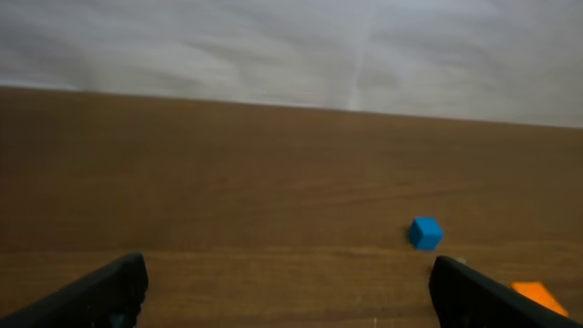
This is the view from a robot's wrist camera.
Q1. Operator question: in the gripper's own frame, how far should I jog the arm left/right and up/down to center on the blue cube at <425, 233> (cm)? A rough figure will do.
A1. right by 15, down by 15

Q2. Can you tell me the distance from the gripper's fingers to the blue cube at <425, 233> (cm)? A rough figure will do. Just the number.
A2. 29

